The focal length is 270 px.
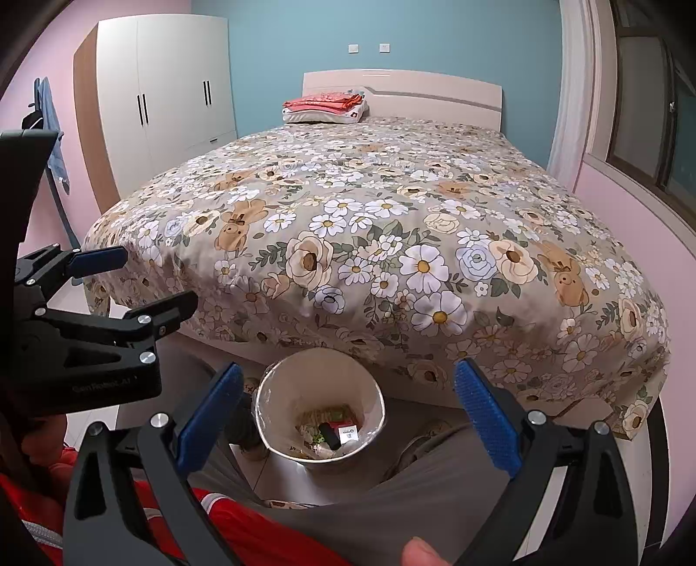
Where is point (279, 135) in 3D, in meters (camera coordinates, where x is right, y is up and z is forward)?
(-0.454, 0.972, 1.430)

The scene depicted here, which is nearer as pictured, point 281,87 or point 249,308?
point 249,308

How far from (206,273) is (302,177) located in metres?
0.35

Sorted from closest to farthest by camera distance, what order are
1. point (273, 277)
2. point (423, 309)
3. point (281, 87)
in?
point (423, 309), point (273, 277), point (281, 87)

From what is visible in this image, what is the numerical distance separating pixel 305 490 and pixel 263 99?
3.02 metres

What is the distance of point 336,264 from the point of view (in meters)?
0.40

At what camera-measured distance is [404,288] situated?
1.221ft

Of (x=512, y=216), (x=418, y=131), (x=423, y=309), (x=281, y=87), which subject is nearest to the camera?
(x=423, y=309)

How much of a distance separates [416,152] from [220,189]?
724 millimetres

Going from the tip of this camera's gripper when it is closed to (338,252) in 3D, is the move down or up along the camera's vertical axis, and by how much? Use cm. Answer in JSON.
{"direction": "up", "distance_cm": 9.3}

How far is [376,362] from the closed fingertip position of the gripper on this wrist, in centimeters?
39.7

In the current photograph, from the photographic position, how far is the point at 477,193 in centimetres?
56.3

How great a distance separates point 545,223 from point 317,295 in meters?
0.52

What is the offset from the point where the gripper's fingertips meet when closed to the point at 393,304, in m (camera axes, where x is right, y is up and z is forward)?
(0.060, 0.015, 0.252)

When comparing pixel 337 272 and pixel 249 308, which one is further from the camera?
pixel 249 308

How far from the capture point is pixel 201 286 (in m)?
0.47

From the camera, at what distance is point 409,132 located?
1370 millimetres

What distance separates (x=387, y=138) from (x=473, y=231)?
3.243ft

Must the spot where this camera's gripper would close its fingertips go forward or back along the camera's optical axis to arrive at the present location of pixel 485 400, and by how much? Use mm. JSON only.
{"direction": "back", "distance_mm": 48}

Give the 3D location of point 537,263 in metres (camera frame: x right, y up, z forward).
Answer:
(0.299, 0.042, 0.351)

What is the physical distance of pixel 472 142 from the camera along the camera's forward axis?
4.185ft

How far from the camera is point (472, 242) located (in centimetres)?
38.5

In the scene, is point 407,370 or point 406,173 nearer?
point 407,370

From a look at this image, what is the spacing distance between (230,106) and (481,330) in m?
3.09

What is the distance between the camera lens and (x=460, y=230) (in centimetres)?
40.9

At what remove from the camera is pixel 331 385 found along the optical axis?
0.63 m

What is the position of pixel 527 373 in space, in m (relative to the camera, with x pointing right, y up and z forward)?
(0.312, -0.148, 0.379)
